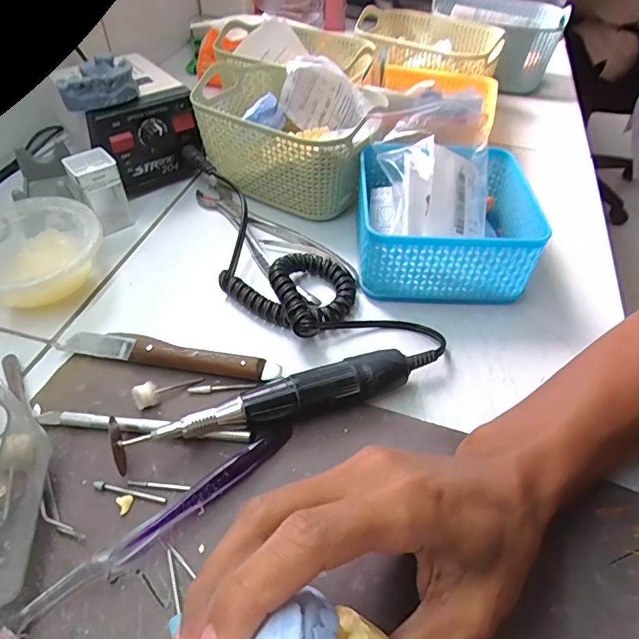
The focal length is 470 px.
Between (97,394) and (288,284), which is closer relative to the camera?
(97,394)

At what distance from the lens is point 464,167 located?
14.26 inches

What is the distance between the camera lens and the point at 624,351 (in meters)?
0.270

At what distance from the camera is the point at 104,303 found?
1.173 ft

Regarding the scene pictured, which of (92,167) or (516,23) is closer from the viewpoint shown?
(92,167)

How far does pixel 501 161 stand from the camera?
40.3 cm

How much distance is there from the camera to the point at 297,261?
36.6 centimetres

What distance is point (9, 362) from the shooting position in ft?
1.029

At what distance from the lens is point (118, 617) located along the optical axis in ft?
0.717

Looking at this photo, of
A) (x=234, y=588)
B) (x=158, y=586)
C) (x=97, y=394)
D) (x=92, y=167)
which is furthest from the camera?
(x=92, y=167)

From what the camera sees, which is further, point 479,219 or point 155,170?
point 155,170

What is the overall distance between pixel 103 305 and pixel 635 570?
370 millimetres

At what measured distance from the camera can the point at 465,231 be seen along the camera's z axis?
35.1 cm

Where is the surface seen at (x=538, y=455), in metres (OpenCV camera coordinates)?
(0.102, 0.063, 0.218)

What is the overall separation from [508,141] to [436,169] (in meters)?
0.267

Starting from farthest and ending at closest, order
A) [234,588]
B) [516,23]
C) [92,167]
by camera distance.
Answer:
1. [516,23]
2. [92,167]
3. [234,588]

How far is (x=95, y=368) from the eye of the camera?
310mm

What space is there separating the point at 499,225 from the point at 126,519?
1.183 feet

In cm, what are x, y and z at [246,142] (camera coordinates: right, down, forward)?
(-6.2, -15.0, 39.8)

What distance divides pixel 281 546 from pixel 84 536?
0.156 metres

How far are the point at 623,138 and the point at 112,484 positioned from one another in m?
2.038

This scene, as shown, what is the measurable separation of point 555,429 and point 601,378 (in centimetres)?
4.7

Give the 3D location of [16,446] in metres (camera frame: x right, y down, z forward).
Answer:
(-0.159, 0.067, 0.246)
